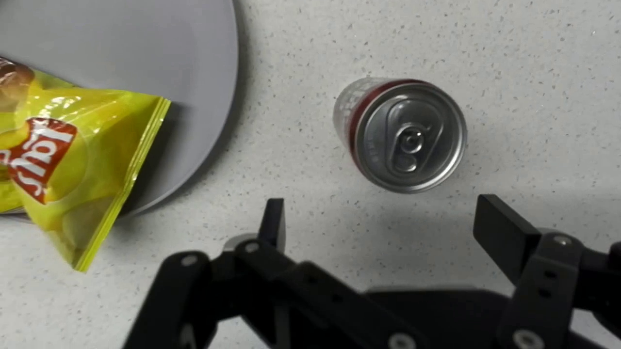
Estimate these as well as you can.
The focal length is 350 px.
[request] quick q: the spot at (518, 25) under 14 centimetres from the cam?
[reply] no
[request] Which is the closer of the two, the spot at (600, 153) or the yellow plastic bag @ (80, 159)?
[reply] yellow plastic bag @ (80, 159)
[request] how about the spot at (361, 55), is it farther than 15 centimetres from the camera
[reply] yes
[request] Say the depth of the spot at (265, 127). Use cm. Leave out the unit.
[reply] 26.9
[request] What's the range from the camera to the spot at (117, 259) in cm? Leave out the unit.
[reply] 29.2
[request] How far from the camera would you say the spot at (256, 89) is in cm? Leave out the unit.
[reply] 26.1
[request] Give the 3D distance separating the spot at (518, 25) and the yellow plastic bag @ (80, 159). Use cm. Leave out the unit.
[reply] 31.1
